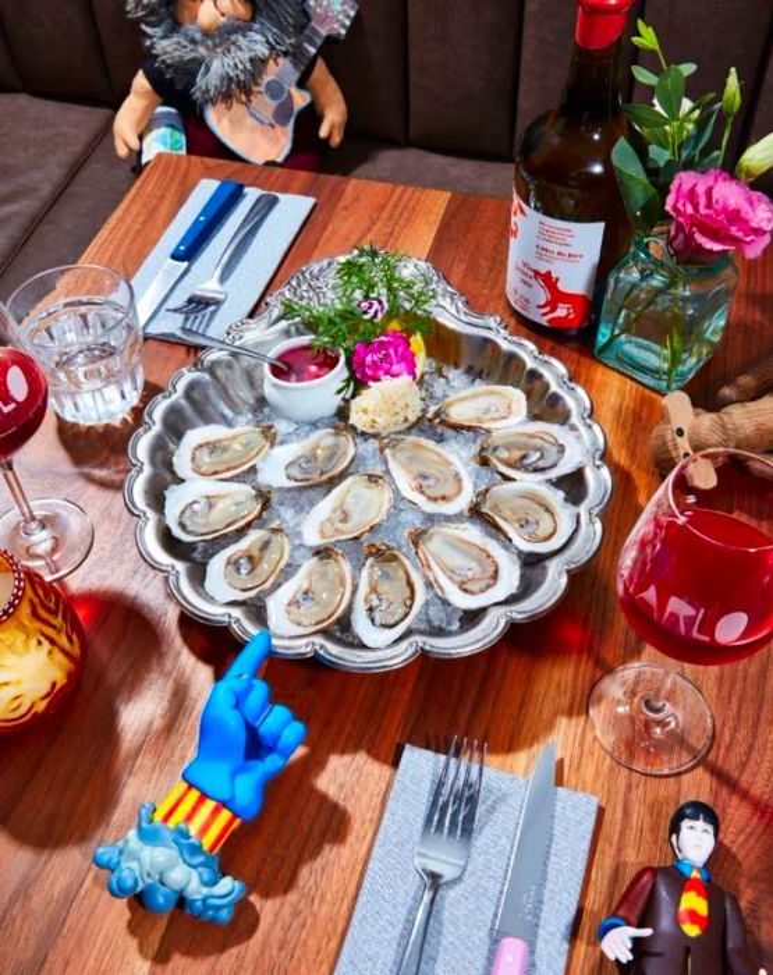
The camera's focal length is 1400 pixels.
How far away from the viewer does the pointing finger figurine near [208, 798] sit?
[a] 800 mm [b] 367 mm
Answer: [a]
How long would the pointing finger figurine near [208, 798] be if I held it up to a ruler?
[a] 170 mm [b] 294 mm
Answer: [a]
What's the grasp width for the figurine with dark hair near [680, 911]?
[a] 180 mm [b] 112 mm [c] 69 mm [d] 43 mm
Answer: [c]
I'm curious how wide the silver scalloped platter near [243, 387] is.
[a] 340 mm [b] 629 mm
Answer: [a]
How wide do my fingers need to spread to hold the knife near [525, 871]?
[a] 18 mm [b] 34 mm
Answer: [a]
